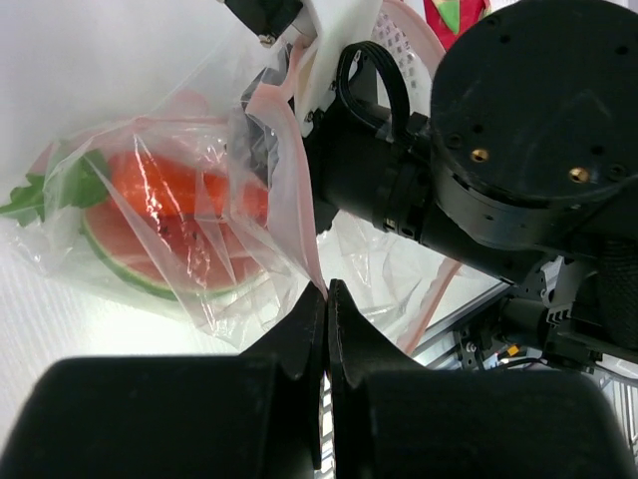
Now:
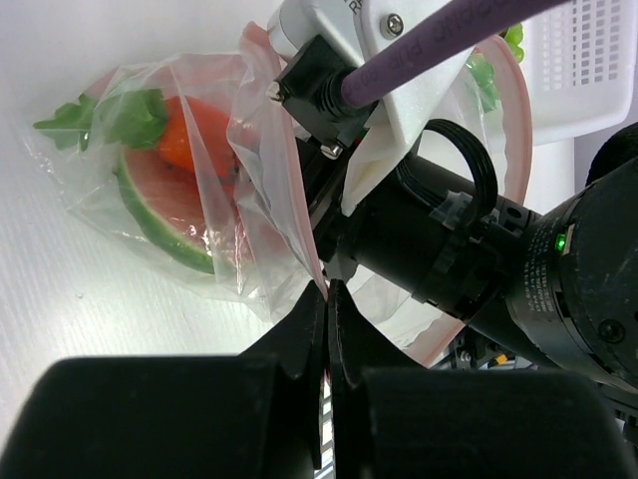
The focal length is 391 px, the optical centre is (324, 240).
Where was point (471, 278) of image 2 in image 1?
moved
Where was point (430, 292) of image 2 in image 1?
moved
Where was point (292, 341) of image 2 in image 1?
on the gripper
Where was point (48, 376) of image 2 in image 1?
on the gripper
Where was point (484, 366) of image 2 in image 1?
on the gripper
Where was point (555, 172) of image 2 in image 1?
hidden
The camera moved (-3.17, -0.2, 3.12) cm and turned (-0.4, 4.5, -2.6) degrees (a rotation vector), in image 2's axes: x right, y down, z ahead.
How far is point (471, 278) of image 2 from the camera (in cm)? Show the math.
Match in image 1: it moved, so can't triangulate
Estimated depth ≈ 15.2 cm
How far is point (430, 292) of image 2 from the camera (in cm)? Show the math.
Match in image 1: it moved, so can't triangulate
Estimated depth ≈ 16.1 cm
